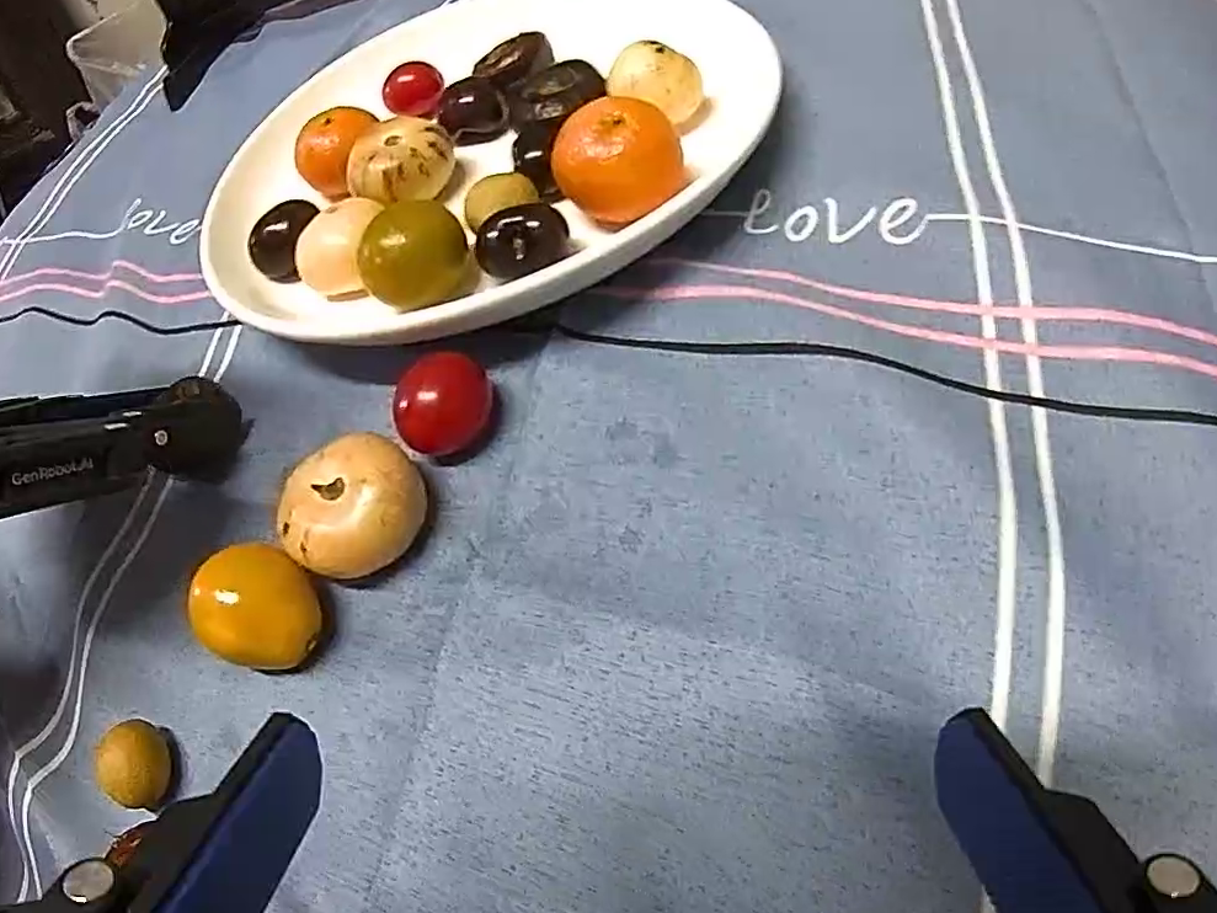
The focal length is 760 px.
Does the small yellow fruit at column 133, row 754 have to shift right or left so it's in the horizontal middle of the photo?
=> Right
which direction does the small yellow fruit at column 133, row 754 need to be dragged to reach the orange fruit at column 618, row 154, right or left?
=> Right
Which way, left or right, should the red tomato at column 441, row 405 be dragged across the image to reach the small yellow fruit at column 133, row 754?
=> Left
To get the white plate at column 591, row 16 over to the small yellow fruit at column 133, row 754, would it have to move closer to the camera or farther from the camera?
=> Closer
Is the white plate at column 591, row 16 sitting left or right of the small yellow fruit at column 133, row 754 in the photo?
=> Right
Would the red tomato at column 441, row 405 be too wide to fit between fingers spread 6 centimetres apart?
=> No
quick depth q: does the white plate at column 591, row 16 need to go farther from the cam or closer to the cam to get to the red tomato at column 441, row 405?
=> Closer
